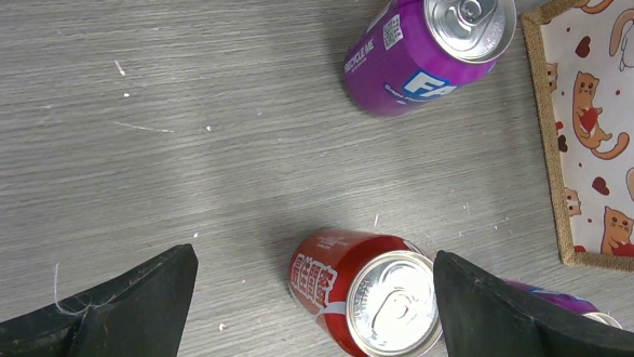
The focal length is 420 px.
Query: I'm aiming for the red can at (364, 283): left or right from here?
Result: Right
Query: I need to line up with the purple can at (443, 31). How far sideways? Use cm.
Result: Right: 6.4cm
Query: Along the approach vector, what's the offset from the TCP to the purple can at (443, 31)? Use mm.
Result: 119mm
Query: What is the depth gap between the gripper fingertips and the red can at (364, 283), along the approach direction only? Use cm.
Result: 1.4cm
